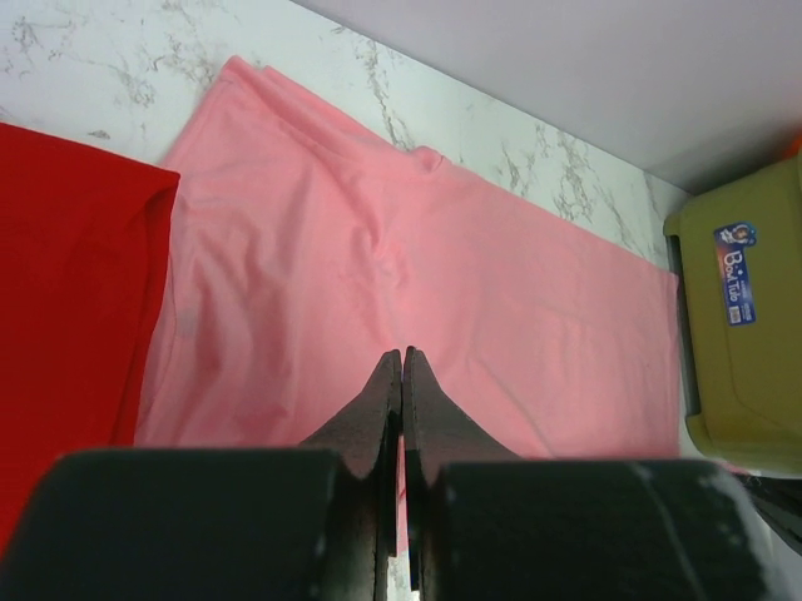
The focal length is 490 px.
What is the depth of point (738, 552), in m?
0.03
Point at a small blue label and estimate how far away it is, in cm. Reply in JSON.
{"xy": [733, 238], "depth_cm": 56.8}
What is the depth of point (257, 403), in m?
0.33
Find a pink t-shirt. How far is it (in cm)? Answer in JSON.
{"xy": [330, 247], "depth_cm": 38.3}
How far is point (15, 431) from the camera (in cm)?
20.0
